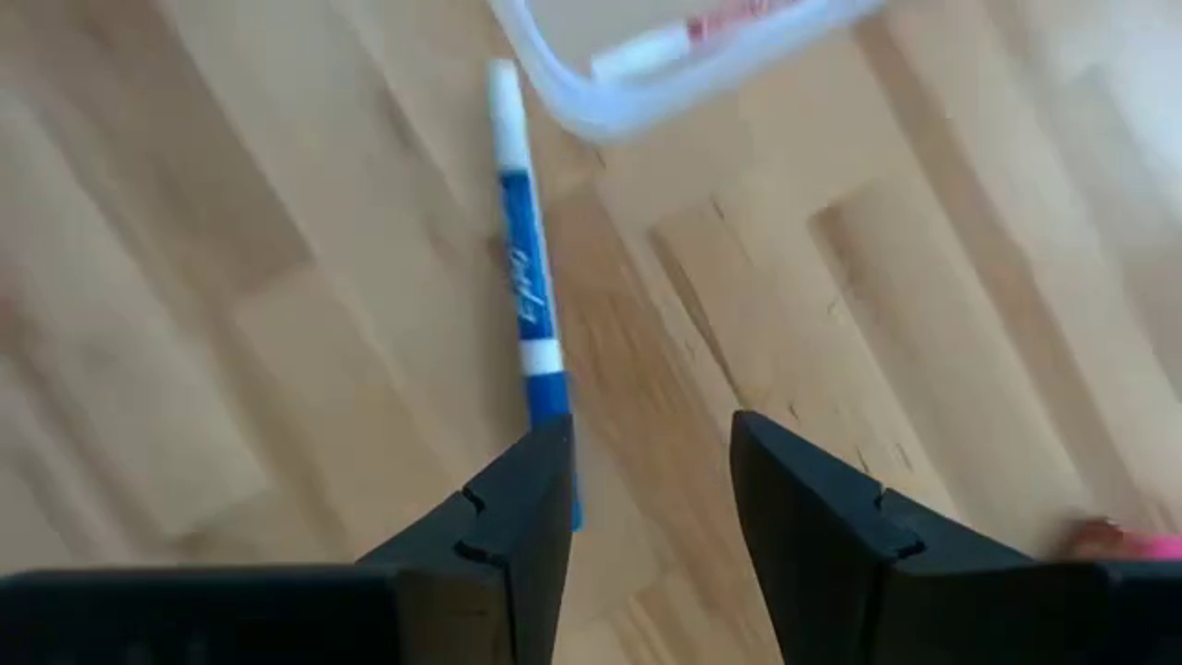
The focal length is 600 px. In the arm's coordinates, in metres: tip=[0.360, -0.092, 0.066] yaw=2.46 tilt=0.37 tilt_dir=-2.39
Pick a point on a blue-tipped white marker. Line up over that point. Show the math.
Blue-tipped white marker: at (547, 398)
Where the gripper would land: (626, 392)
Error right in the picture: about -0.024 m
Error up in the picture: about -0.001 m
Picture right, in the arm's axes = (cos(yaw), sin(yaw)) = (cos(2.46), sin(2.46)) = (-0.777, 0.630)
Picture up, in the arm's axes = (-sin(yaw), cos(yaw)) = (-0.630, -0.777)
Move = error right * picture right + error up * picture up = -0.024 * (-0.777, 0.630) + (-0.001) * (-0.630, -0.777) = (0.019, -0.014) m
Goal = tip + move = (0.360, -0.092) + (0.019, -0.014) = (0.379, -0.106) m
Distance to move = sqrt(0.019^2 + (-0.014)^2) = 0.024 m
Lined up already (within 0.02 m)? 0.024 >= 0.02, so no
